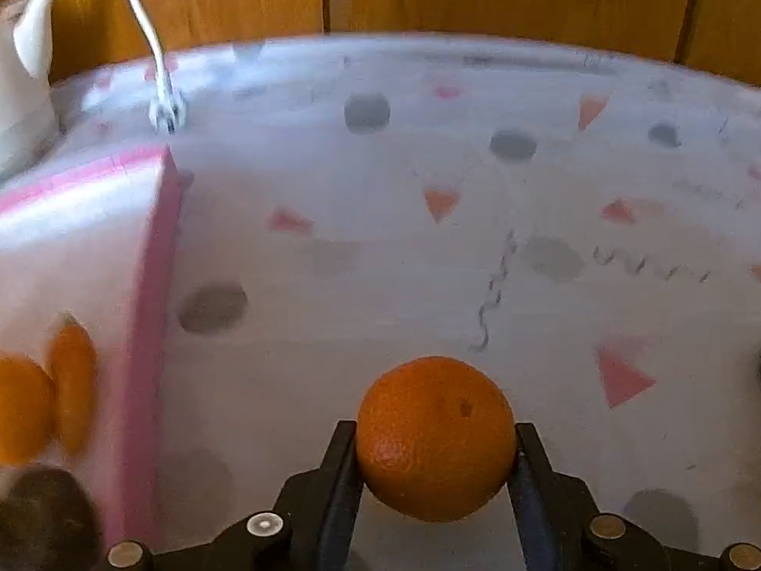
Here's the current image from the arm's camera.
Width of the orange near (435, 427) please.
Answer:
3.5 centimeters
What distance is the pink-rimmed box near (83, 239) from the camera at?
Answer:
20.4 centimeters
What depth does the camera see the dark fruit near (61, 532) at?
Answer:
8.7 centimeters
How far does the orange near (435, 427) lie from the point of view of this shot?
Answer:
9.5 centimeters
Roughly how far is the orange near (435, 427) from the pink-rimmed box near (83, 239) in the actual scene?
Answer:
22.8 centimeters
